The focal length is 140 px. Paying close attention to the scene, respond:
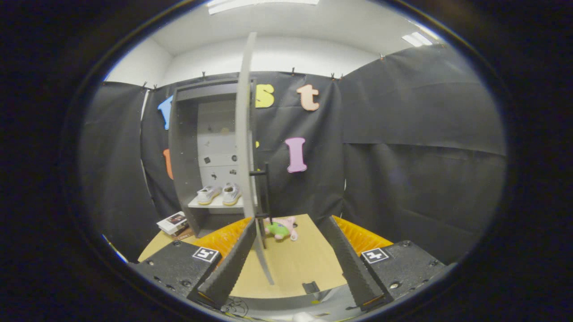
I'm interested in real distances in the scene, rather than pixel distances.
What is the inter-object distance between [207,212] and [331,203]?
105.0cm

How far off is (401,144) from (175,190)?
1.671 meters

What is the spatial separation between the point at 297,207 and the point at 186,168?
0.965 metres

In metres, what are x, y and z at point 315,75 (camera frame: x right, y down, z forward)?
(0.227, -0.926, 1.074)

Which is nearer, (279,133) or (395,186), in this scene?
(395,186)

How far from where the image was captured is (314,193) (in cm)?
123.9

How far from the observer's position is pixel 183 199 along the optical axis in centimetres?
53.1

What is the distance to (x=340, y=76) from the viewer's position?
3.637 ft

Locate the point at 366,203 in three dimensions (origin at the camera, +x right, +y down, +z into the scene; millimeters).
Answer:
(605, 371, 990)

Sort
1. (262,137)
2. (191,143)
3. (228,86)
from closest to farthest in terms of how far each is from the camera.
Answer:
(228,86), (191,143), (262,137)

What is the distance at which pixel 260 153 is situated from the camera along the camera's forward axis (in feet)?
3.607

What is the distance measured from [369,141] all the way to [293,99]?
27.63 inches

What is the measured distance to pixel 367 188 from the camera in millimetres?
992

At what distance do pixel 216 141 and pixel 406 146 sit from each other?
3.706ft

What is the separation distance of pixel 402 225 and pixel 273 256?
2.701 feet

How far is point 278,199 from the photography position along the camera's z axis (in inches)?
46.62

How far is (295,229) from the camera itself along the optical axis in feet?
2.965

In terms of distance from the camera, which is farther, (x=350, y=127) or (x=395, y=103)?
(x=350, y=127)

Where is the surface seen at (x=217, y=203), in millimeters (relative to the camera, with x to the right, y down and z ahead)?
(-350, 223, 600)

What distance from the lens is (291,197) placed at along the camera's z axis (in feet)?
3.956

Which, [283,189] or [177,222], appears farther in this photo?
[283,189]

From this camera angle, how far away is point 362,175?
1.037 m

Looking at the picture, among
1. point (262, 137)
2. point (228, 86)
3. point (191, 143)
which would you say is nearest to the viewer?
point (228, 86)
